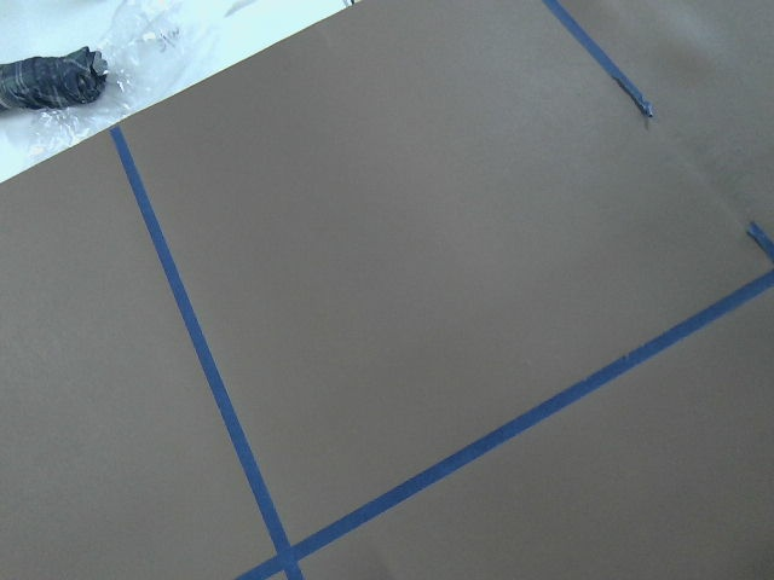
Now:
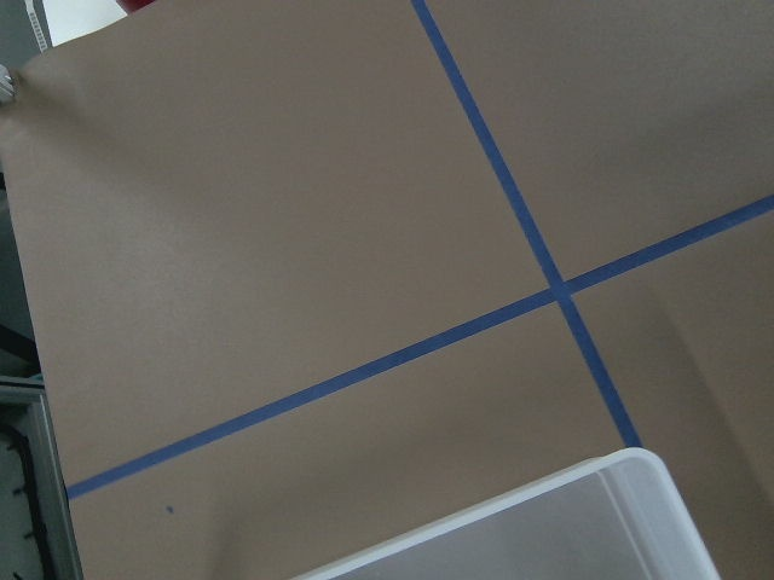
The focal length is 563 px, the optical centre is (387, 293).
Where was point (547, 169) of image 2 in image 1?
[276, 417]
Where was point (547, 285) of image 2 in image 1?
[274, 552]
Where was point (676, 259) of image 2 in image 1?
[401, 512]
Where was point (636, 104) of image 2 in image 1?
[362, 343]
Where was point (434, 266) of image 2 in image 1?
[161, 536]
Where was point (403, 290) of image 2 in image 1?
[127, 567]
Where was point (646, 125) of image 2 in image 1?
[371, 365]
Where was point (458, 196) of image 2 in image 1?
[188, 452]
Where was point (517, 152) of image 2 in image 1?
[247, 400]
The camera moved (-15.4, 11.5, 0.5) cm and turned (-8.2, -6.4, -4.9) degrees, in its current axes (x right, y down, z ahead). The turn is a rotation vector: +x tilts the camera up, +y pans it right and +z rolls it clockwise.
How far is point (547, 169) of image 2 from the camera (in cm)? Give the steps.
Same point in image 1: (276, 417)
Lens distortion: small
Corrected for the turn = (276, 417) rotated by (8.2, 6.4, 4.9) degrees = (335, 326)
Parallax in x = 335 - 547 = -212 px
Pixels from centre = 335 - 387 = -52 px
Depth = (focal length * move right - pixels from centre * move ahead) / parallax = (563 * (-15.4) - (-52) * 0.5) / (-212) = (-8670.2 - (-26)) / (-212) = -8644.2 / (-212) = 40.8 cm
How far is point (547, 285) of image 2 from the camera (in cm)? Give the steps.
Same point in image 1: (274, 552)
Lens distortion: small
Corrected for the turn = (274, 552) rotated by (8.2, 6.4, 4.9) degrees = (326, 449)
Parallax in x = 326 - 547 = -221 px
Pixels from centre = 326 - 387 = -61 px
Depth = (focal length * move right - pixels from centre * move ahead) / parallax = (563 * (-15.4) - (-61) * 0.5) / (-221) = (-8670.2 - (-30.5)) / (-221) = -8639.7 / (-221) = 39.1 cm
